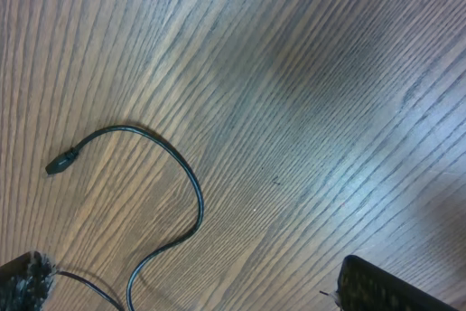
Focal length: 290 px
**Question:** can u tell if the black plug is left or right of gripper
**Answer:** left

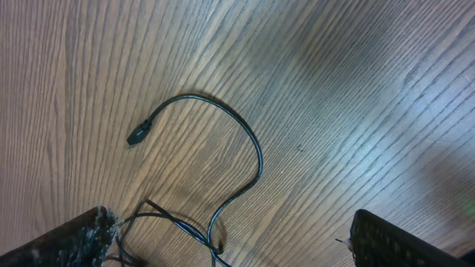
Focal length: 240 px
**Question:** can u tell if the black plug is left or right of gripper
**Answer:** left

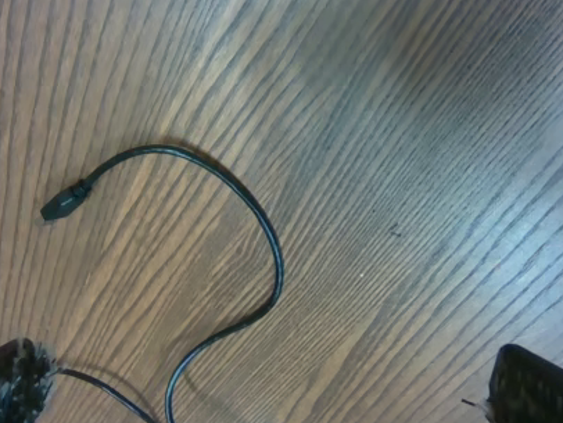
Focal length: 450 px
**Question:** can u tell if the black plug is left or right of gripper
**Answer:** left

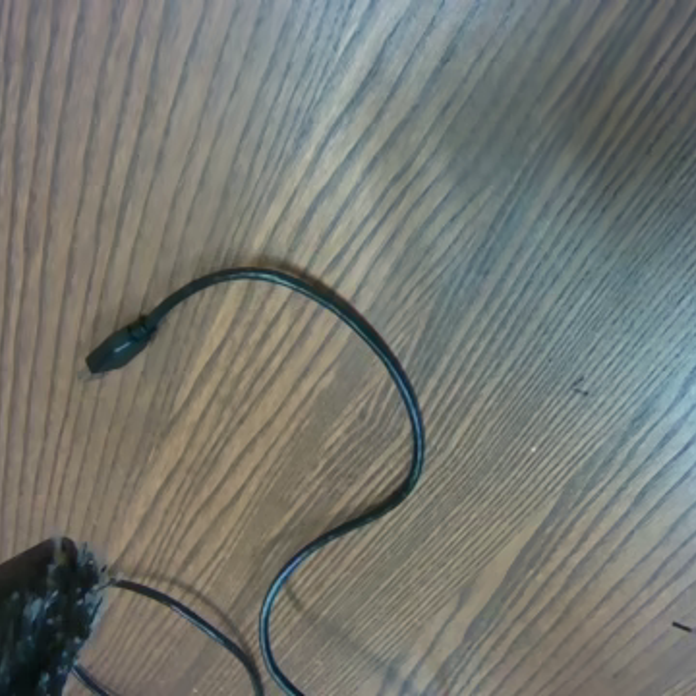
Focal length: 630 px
**Question:** can u tell if the black plug is left or right of gripper
**Answer:** left

